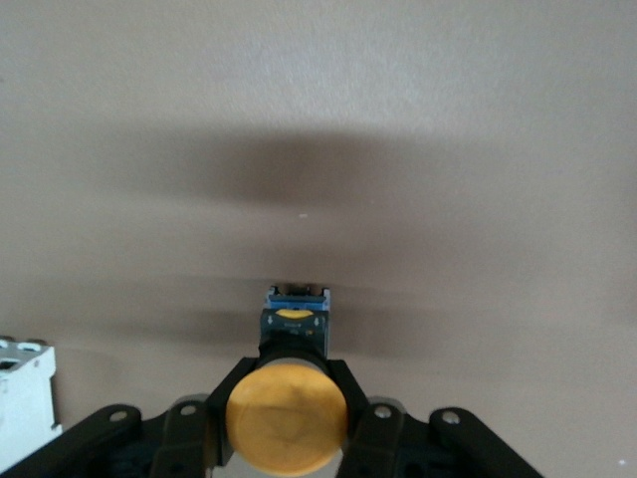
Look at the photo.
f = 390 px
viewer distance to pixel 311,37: 16.3 cm.
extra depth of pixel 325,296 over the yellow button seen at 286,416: 6.6 cm.
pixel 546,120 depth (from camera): 17.2 cm.
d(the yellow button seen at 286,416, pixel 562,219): 15.7 cm.
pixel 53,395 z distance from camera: 21.6 cm.
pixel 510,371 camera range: 20.8 cm.
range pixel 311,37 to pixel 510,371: 19.6 cm.
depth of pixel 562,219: 18.4 cm.
